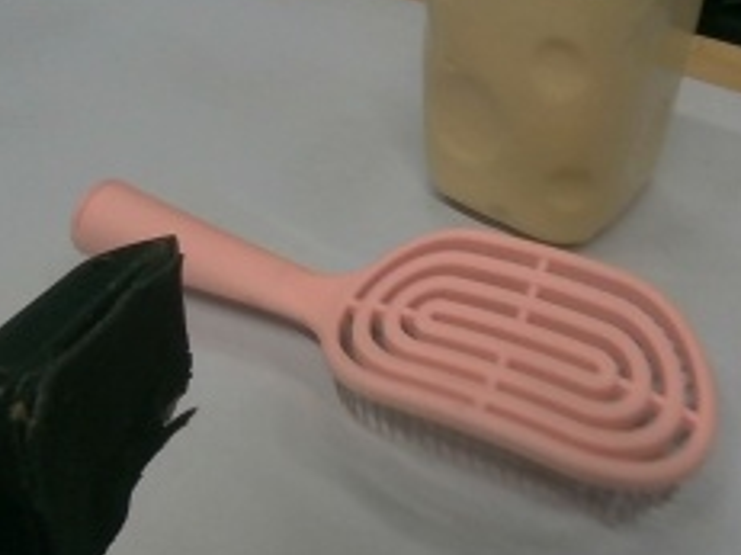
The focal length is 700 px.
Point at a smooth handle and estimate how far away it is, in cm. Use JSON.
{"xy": [232, 271], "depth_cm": 23.8}
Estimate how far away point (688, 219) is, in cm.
29.1
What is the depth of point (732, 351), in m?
0.239
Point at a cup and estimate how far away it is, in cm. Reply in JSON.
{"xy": [518, 136], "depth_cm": 24.6}
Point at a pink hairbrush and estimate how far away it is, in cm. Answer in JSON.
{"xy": [498, 341], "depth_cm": 20.2}
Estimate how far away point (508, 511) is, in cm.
19.9
